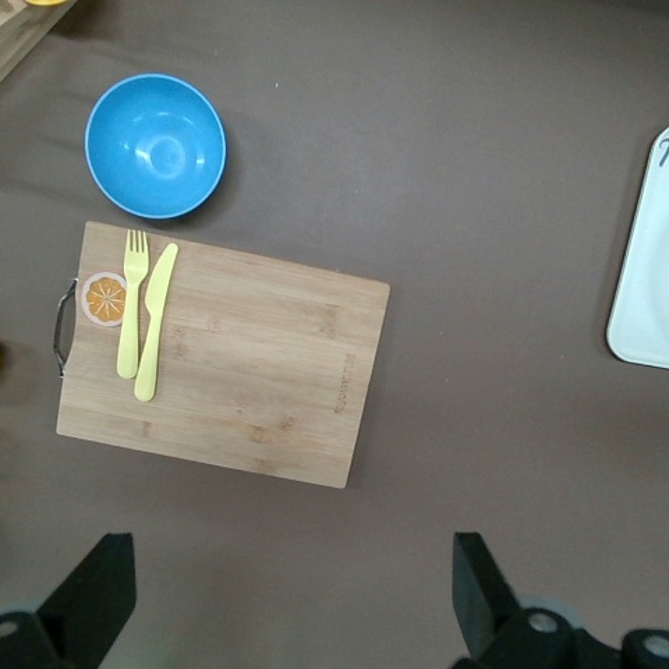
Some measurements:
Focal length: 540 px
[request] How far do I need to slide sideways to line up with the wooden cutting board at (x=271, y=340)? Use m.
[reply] left 0.053
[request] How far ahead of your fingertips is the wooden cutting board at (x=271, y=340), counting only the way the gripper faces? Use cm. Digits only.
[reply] 42.6
